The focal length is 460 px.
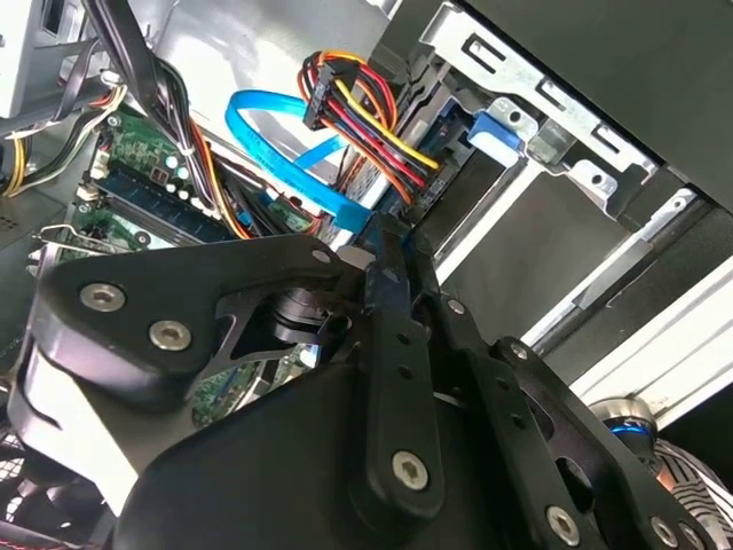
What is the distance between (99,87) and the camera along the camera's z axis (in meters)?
0.25

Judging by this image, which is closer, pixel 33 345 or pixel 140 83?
pixel 33 345

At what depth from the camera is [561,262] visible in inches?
8.07

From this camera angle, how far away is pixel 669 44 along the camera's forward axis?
11.5cm

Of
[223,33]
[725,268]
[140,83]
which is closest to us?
[140,83]

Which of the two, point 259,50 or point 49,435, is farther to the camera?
point 259,50

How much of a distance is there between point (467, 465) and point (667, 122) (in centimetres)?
11.0

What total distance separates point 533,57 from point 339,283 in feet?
0.26

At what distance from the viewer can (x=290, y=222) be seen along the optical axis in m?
0.32

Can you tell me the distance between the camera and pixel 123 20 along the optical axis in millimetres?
163

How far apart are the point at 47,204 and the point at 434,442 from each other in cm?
35.6

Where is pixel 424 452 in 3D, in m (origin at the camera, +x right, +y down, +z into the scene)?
(0.009, 0.027, 0.067)

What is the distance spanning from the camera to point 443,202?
0.16 meters

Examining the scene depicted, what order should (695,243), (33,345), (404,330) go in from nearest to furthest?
(33,345), (404,330), (695,243)

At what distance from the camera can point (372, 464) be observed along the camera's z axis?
0.06 metres

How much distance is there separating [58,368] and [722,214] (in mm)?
173

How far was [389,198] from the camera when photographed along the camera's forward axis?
0.17 meters

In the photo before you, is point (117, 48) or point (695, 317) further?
point (695, 317)

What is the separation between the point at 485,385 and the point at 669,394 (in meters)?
0.42

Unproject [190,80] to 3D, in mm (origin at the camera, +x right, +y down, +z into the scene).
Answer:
(-112, -124, 292)

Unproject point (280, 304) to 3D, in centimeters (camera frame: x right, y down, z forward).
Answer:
(-2.0, 0.7, 10.6)

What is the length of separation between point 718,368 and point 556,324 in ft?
1.09

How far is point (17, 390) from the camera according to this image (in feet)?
0.24
